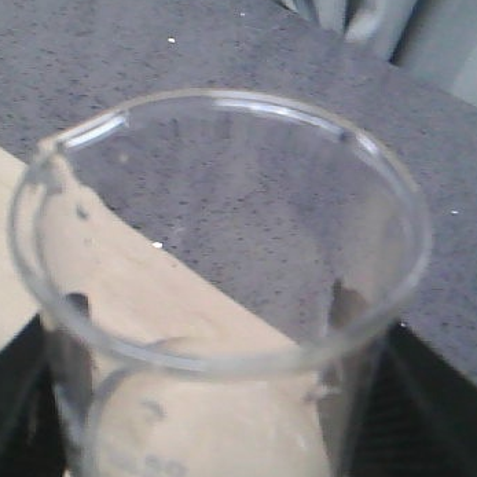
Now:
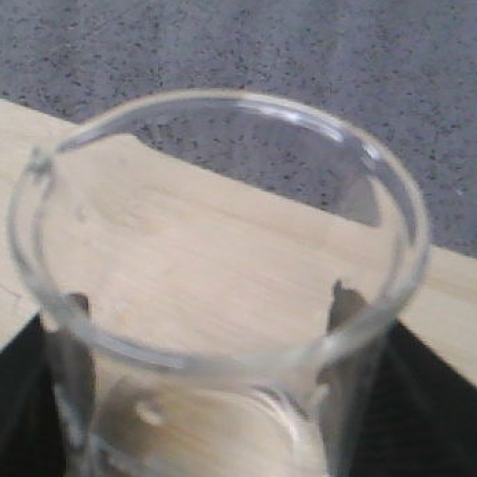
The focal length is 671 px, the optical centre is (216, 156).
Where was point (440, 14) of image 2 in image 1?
[412, 138]
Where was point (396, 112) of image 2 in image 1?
hidden
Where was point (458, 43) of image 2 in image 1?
[422, 173]
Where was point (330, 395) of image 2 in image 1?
moved
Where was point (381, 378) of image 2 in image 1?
on the gripper
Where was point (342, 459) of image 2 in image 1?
on the gripper
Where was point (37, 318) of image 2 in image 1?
on the gripper
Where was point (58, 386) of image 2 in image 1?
on the gripper
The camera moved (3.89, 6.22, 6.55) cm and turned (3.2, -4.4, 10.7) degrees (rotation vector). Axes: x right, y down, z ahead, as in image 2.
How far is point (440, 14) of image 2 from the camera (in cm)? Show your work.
Match in image 1: (412, 138)
Lens distortion: small
With the camera's turn undone = (412, 138) rotated by (-3.2, 4.4, -10.7) degrees = (465, 133)
Shift in y = 133 - 14 = 119 px
Pixels from centre = 133 - 156 = -23 px
Depth = (focal length * move down - pixels from centre * move ahead) / shift = (671 * 6.22 - (-23) * 6.55) / 119 = (4173.62 - (-150.65)) / 119 = 4324.27 / 119 = 36.3 cm
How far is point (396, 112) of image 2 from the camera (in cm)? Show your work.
Match in image 1: hidden, so can't triangulate
Depth: about 26.9 cm
